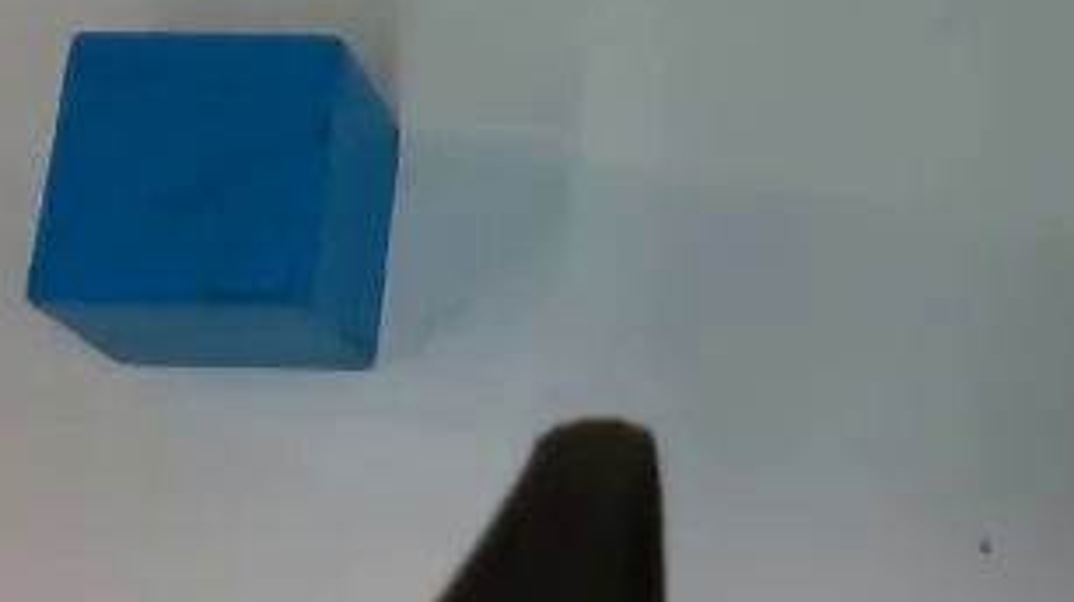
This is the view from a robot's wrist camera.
Prompt: With pixel columns counted from the left edge, is the blue cube located at (222, 169)'s column minus the centre column negative or positive? Answer in JSON.
Response: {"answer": "negative"}

Prompt: For the blue cube located at (222, 169) to be kept by the crop, which half of the frame should be trimmed off, right or left? Answer in JSON.
Response: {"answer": "right"}

